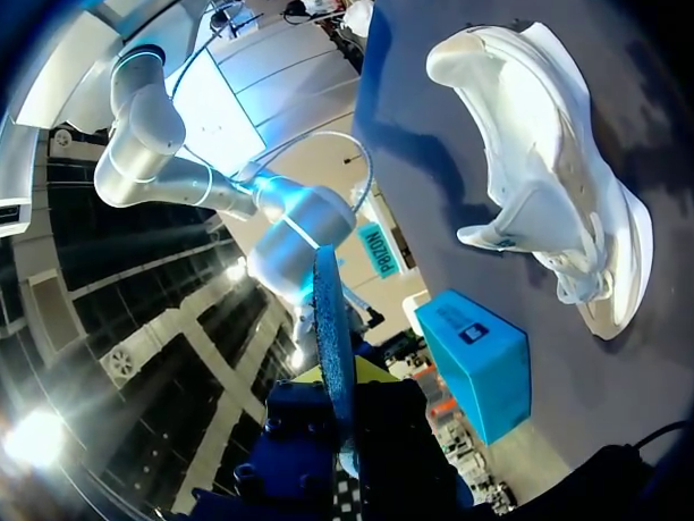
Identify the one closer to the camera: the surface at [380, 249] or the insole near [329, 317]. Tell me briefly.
the insole near [329, 317]
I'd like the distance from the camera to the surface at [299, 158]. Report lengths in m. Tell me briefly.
1.94 m or so.
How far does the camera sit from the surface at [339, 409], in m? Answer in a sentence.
It's about 0.07 m away.
